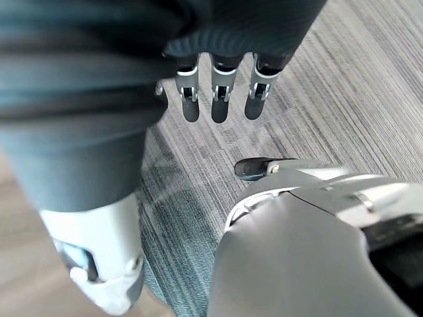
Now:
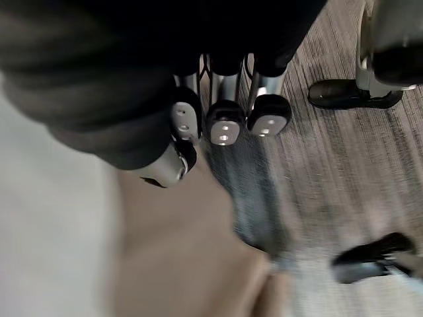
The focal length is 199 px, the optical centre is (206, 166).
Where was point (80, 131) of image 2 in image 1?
on the gripper
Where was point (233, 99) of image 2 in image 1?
on the gripper
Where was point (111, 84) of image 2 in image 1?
on the gripper
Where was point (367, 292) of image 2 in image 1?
out of view
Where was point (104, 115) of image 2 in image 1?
on the gripper
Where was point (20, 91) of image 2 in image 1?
on the gripper
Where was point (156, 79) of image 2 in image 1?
on the gripper
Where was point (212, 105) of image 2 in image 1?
on the gripper
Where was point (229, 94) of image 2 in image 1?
on the gripper
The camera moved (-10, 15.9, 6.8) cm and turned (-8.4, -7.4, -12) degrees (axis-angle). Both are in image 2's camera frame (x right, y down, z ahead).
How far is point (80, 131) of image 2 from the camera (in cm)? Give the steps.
In image 1: it moves with the camera, so can't triangulate
Depth by eye ≈ 6.1 cm
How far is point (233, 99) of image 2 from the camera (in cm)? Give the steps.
In image 1: it moves with the camera, so can't triangulate
Depth by eye ≈ 9.8 cm
